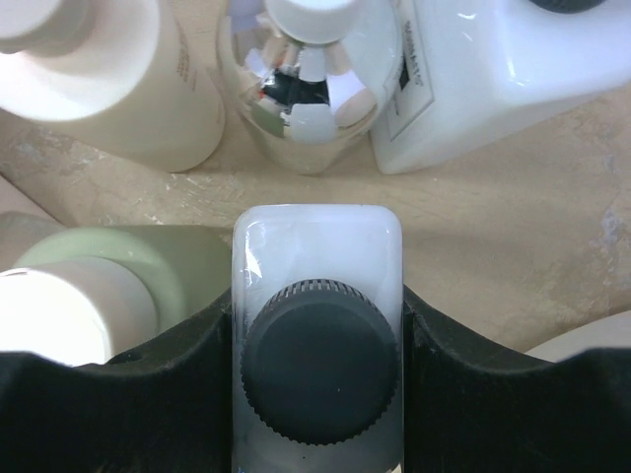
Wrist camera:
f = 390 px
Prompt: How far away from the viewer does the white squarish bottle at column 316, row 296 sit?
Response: Roughly 8.8 cm from the viewpoint.

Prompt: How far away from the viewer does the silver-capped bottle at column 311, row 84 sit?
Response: Roughly 13.1 cm from the viewpoint.

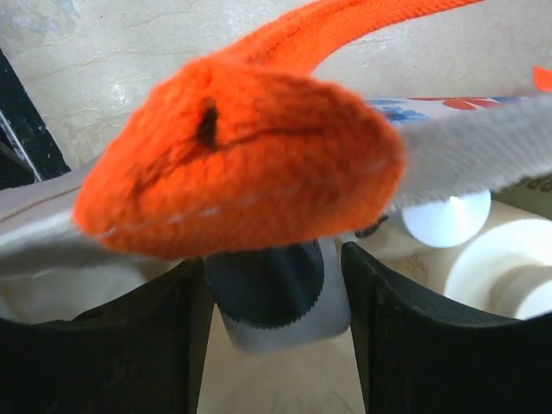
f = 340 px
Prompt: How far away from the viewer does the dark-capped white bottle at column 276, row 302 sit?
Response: Roughly 10.2 cm from the viewpoint.

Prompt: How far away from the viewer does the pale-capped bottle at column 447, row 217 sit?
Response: Roughly 10.7 cm from the viewpoint.

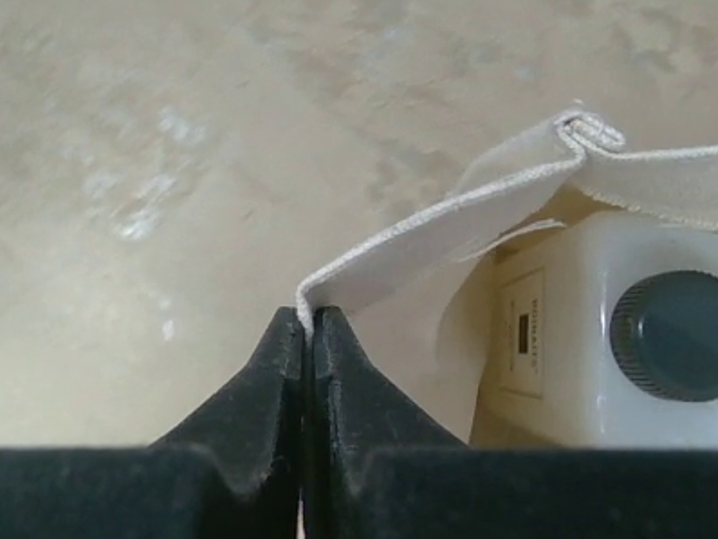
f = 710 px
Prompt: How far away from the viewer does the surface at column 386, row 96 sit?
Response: Roughly 38.4 cm from the viewpoint.

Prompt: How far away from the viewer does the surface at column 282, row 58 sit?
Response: Roughly 38.5 cm from the viewpoint.

